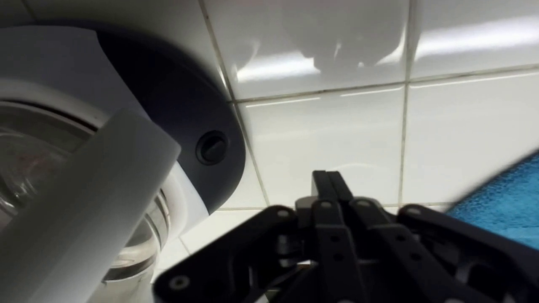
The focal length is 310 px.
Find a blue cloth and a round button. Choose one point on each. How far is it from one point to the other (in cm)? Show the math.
Blue cloth: pixel (505, 206), depth ~ 22.2 cm
Round button: pixel (212, 147), depth ~ 20.2 cm
Gap across the image ~ 21.2 cm
Depth gap = 22.2 - 20.2 = 2.0 cm
Straight-line distance = sqrt(gap across the image**2 + depth gap**2) = sqrt(21.2**2 + 2.0**2) = 21.3 cm
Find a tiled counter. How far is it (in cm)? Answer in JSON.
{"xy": [324, 130], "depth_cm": 21.9}
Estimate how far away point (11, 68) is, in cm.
16.1
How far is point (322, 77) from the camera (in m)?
0.193
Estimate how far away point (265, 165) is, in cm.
25.2
